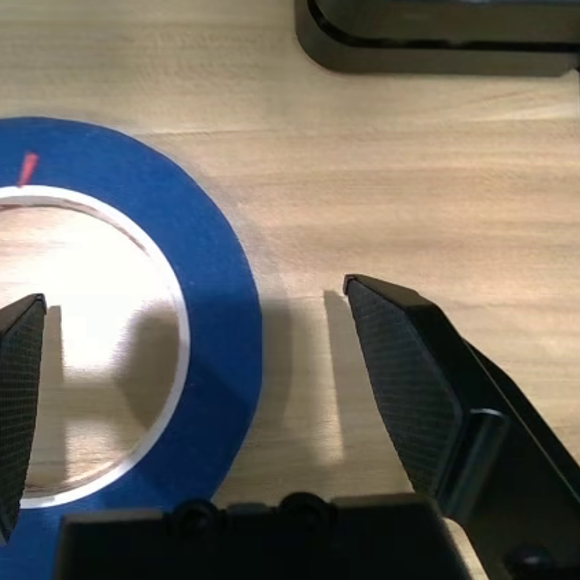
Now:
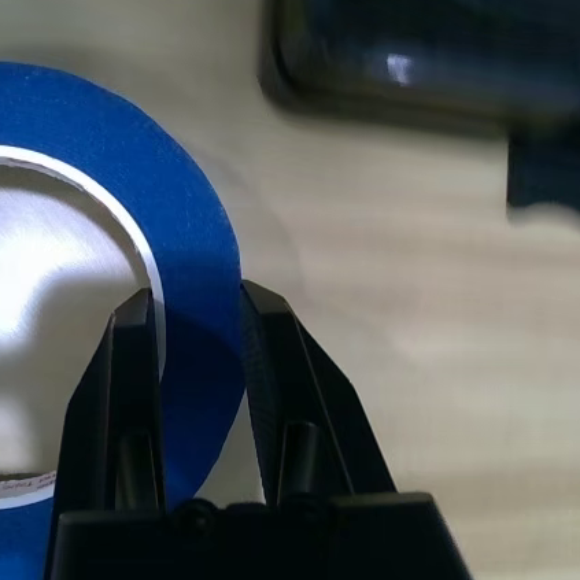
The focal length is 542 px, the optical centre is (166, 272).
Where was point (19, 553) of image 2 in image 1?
hidden
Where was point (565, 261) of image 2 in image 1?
out of view
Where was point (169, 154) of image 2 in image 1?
moved
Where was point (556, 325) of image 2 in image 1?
out of view
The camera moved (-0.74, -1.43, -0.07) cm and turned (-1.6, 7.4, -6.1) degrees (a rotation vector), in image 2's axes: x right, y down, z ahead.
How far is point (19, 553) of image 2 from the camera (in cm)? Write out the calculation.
In image 1: hidden, so can't triangulate
Estimated depth ≈ 13.0 cm
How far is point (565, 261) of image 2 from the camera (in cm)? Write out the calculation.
In image 1: out of view, so can't triangulate
Estimated depth ≈ 18.0 cm
